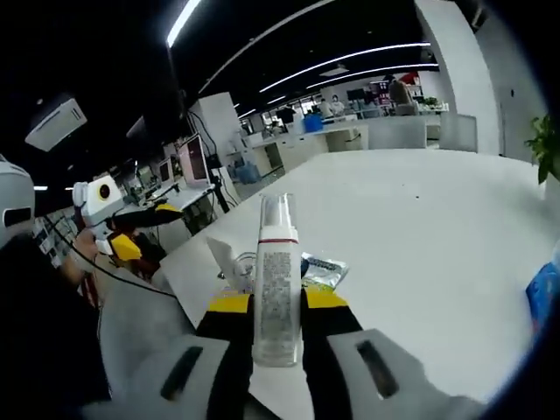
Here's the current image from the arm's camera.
How distant is the spot at <169, 77> from the spot at <402, 312> (mm)? 875
How distant is the spot at <306, 94> from the spot at <325, 128> (mm)? 3363
How distant is the spot at <234, 163> from the spot at <276, 227> (mm)? 4292
Is the spot at <234, 163> less than 3000 millimeters out from the lens? Return a boolean. false
closer one? the spot at <402, 312> / the spot at <169, 77> spot at <402, 312>
depth of the spot at <325, 128>
Answer in mm. 2790
depth of the spot at <199, 275>
Answer in mm. 455
How far off is the spot at <276, 227> from whoever took this picture (mm)? 127
